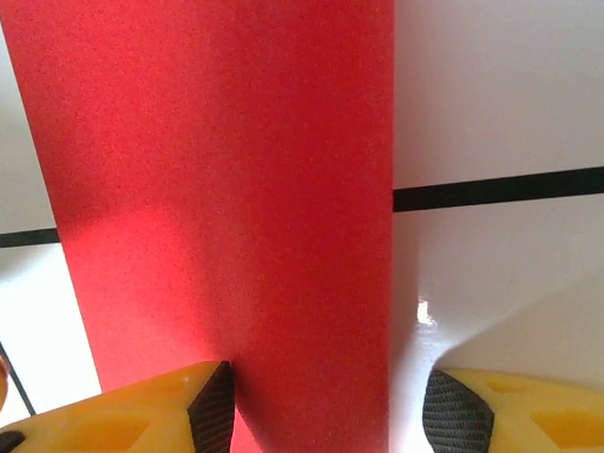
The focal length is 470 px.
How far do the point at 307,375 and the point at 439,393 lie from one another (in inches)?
1.03

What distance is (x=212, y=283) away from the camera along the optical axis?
0.316 feet

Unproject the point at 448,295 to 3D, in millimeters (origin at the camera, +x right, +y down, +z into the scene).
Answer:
(25, 11, 77)

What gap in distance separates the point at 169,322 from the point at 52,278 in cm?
3.7

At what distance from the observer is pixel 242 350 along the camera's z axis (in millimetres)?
100

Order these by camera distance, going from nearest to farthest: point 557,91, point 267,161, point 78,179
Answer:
1. point 557,91
2. point 267,161
3. point 78,179

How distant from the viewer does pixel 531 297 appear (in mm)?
71

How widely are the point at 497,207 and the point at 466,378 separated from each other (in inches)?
1.22

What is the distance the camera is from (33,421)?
71mm

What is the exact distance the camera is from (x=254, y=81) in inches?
2.89

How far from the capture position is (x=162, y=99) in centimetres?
8.3

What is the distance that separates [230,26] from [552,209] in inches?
2.18

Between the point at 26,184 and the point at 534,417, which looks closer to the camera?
the point at 534,417

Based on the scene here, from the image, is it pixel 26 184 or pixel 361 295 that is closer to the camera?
pixel 361 295

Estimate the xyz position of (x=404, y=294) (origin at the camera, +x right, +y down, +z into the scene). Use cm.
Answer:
(1.8, 1.2, 8.0)

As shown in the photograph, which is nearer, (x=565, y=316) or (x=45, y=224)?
(x=565, y=316)

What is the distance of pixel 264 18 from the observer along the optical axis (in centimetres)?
6.8

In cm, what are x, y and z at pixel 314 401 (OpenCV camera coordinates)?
(0.3, 3.6, 9.7)

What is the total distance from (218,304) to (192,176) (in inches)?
1.09

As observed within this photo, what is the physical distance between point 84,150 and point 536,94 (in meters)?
0.084

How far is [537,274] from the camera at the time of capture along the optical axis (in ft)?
0.227

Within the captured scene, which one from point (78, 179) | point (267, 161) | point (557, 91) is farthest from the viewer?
point (78, 179)

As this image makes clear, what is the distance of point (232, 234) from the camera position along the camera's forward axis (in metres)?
0.089
